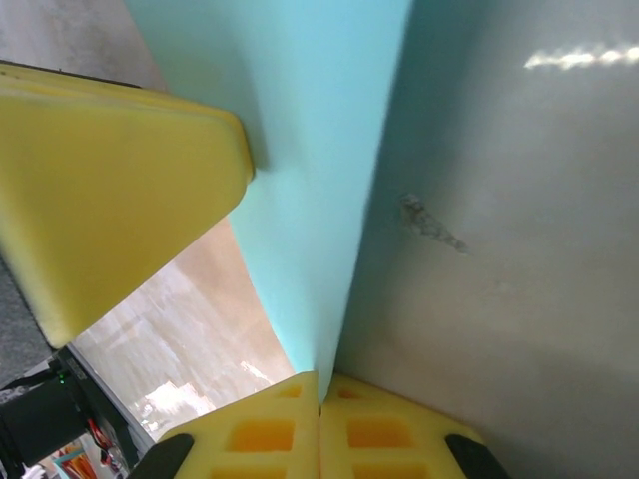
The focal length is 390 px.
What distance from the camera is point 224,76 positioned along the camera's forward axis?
0.080 meters

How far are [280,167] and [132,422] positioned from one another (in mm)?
294

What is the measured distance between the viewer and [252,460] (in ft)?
0.188

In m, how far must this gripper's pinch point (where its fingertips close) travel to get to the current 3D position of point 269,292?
0.027

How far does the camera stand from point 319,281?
81 millimetres

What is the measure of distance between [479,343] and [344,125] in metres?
0.040

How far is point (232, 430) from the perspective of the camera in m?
0.066

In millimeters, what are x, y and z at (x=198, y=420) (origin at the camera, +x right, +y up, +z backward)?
(-21, -31, -68)

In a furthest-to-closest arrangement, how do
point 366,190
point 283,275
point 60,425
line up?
point 60,425, point 283,275, point 366,190

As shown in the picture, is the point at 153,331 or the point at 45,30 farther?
the point at 153,331

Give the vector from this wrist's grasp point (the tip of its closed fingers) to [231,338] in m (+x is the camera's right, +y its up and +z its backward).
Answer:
(-0.028, 0.006, -0.028)

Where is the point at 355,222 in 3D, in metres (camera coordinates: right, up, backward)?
(0.006, 0.004, -0.069)

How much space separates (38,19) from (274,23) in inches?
4.86

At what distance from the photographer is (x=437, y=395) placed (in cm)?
7.0

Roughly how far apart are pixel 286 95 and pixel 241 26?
16mm

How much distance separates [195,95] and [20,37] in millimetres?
126

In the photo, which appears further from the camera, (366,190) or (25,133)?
(366,190)

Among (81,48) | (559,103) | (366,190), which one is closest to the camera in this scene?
(559,103)

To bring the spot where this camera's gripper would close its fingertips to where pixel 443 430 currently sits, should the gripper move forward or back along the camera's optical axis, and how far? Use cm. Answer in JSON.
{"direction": "back", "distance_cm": 2.9}

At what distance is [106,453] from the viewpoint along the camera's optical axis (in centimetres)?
36.9

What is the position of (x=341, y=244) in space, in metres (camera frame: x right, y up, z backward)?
(0.004, 0.000, -0.074)

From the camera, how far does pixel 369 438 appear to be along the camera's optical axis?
71 millimetres

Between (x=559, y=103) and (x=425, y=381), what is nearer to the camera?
(x=559, y=103)

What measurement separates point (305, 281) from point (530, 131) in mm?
53

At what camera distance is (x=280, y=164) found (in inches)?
3.04

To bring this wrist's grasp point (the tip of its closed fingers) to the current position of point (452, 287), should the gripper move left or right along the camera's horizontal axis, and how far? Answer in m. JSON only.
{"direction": "right", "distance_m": 0.020}

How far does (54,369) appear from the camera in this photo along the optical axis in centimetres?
36.8
